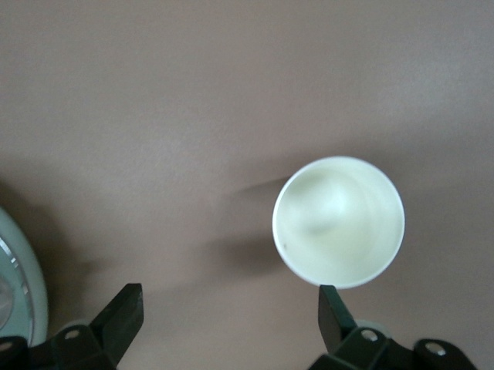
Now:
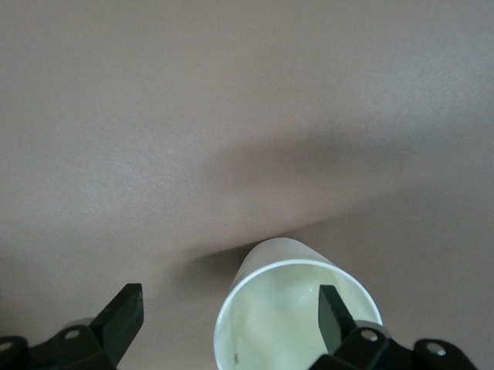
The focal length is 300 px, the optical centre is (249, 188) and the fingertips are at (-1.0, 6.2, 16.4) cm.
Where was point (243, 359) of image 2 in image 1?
[291, 246]
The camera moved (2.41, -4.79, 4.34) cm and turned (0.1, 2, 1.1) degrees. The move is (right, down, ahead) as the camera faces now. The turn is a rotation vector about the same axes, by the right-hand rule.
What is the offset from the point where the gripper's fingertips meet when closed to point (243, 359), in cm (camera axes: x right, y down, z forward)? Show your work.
Same point in image 1: (291, 246)
Lens distortion: small
With the camera's turn undone = (291, 246) rotated by (-0.1, -2, -1.1) degrees = (281, 246)
Shift in y = 246 - 359 = -113 px
Pixels from centre = 246 - 188 = 58 px
Depth = (focal length * move down - pixels from centre * move ahead) / shift = (300 * (-4.79) - 58 * 4.34) / (-113) = (-1437 - 251.72) / (-113) = -1688.72 / (-113) = 14.9 cm
Right of the camera = (x - centre x) * depth / focal length = (243 - 249) * 14.9 / 300 = -0.3 cm
Down from the camera = (y - centre y) * depth / focal length = (359 - 188) * 14.9 / 300 = 8.5 cm
From the fingertips = (right, down, depth) - fingertips = (-0.3, 8.5, 14.9) - (-1.0, 6.2, 16.4) = (0.7, 2.3, -1.5) cm
Between the fingers? no
